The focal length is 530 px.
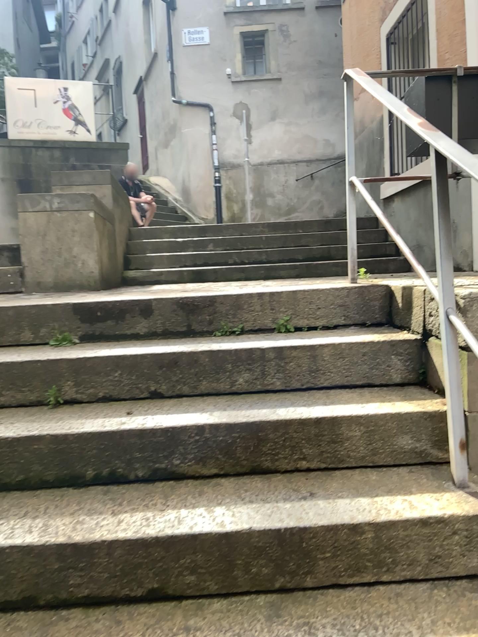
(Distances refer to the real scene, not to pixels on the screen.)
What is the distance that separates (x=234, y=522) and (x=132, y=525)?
0.83ft

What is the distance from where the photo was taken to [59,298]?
7.11 ft

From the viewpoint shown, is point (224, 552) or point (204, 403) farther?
point (204, 403)

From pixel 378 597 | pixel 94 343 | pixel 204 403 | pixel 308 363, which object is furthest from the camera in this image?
pixel 94 343

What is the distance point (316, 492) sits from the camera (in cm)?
144

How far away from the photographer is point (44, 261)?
12.0 ft

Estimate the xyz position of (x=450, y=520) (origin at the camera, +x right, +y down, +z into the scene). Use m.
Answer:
(0.52, 0.51, 1.31)

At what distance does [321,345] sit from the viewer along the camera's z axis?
1894 mm

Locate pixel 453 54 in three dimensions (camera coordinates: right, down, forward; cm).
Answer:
(159, -190, 392)

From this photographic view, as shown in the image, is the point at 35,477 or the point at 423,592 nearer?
the point at 423,592

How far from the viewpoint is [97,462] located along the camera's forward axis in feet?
5.18

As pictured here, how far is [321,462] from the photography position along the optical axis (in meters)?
1.59

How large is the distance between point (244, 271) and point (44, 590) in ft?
12.2

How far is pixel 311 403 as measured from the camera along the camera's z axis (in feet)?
5.63

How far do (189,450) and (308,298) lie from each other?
89cm

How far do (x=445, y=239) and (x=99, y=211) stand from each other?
2842mm

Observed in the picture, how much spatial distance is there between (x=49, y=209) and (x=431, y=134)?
9.34ft

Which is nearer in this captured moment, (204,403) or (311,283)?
(204,403)

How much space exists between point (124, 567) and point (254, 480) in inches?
16.7

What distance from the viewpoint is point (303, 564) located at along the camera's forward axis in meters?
1.29

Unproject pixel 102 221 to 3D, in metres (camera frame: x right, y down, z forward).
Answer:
(-0.95, -0.63, 3.70)

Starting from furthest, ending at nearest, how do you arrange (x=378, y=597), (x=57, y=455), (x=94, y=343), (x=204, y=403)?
(x=94, y=343) > (x=204, y=403) > (x=57, y=455) > (x=378, y=597)

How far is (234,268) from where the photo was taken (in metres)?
4.86
